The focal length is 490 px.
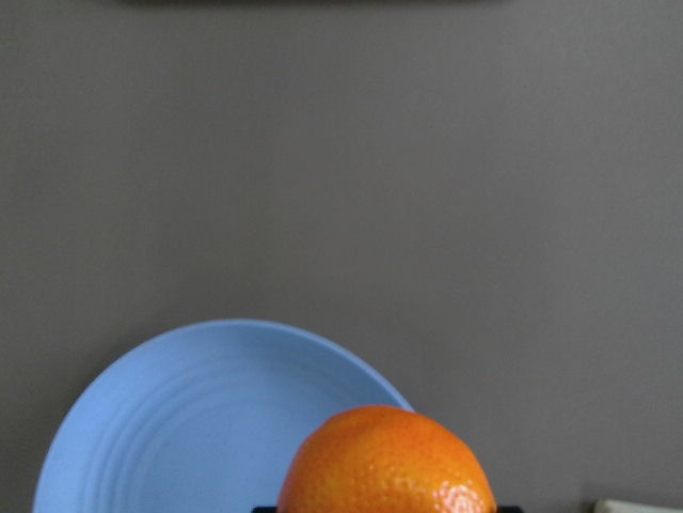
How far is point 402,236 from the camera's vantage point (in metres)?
0.283

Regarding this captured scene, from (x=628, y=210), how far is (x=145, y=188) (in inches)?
11.11

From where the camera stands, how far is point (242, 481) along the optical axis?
275mm

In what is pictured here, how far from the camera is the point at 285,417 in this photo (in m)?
0.275

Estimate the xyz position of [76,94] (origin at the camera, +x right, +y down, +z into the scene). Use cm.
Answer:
(-17.6, -10.6, 32.6)

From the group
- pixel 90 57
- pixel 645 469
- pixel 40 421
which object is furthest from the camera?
pixel 90 57

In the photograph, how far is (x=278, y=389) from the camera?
276 mm

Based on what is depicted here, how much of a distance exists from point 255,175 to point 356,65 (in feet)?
0.298

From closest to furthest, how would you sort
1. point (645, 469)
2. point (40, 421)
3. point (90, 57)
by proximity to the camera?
point (645, 469)
point (40, 421)
point (90, 57)

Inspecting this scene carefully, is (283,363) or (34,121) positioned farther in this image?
(34,121)

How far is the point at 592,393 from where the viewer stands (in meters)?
0.258

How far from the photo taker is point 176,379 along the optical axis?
0.908ft

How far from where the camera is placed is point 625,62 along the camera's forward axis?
276 mm

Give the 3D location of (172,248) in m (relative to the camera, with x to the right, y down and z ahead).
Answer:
(-0.105, -0.004, 0.303)

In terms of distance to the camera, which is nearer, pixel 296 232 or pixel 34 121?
pixel 296 232

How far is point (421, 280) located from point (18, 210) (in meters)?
0.263

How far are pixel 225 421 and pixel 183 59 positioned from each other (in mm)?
226

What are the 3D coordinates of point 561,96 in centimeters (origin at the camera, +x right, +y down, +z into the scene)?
(12.4, -8.9, 27.9)

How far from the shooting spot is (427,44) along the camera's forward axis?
0.295 m

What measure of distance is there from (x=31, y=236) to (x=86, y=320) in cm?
6.8

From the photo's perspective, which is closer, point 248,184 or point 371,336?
point 371,336

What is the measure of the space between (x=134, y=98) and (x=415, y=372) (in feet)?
0.805

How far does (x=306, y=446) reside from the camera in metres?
0.146
